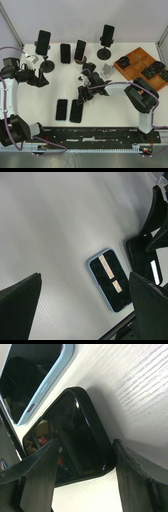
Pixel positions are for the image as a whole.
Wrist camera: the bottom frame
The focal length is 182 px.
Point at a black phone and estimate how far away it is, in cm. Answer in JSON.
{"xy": [78, 434], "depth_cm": 15.7}
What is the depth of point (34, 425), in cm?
21.3
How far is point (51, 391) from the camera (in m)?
0.195
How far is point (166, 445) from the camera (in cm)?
12.4
